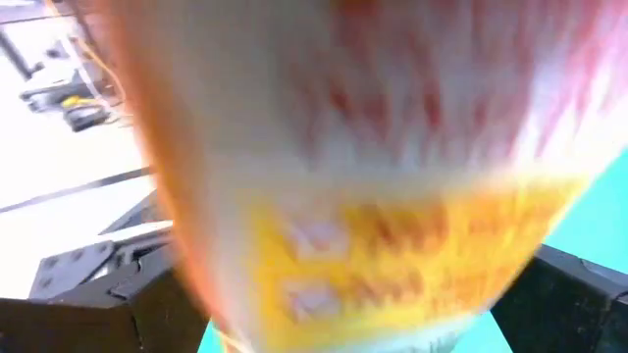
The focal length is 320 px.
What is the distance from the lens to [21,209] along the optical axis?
5.362 ft

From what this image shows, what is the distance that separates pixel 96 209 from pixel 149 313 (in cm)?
188.4

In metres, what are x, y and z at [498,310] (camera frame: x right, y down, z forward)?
(0.051, 0.037, 0.088)

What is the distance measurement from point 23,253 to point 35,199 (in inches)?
15.02

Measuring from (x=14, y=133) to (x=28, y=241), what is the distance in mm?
1171

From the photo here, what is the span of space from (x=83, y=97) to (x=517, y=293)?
118.26 inches

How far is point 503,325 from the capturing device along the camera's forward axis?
0.09 meters

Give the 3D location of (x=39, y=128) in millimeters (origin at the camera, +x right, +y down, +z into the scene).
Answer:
(-1936, -354, 2193)

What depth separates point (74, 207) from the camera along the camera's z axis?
1.62 meters

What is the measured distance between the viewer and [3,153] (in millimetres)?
2005

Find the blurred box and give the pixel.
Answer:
[353,197]

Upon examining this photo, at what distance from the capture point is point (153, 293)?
65mm

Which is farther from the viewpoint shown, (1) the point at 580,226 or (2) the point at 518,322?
(1) the point at 580,226

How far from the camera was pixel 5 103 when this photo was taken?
248.4cm

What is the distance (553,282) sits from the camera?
0.230 ft

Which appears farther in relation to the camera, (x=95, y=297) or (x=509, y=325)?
(x=509, y=325)

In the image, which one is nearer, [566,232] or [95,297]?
[95,297]

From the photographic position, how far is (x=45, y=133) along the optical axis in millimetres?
2136
